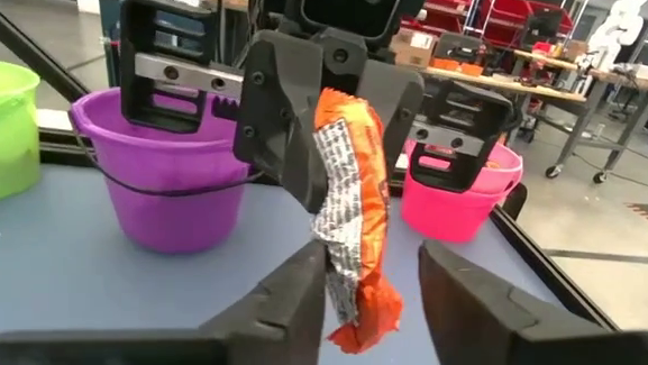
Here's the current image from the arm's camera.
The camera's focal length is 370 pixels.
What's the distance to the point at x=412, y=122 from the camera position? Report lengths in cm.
18.3cm
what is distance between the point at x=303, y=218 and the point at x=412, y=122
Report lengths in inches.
11.7in
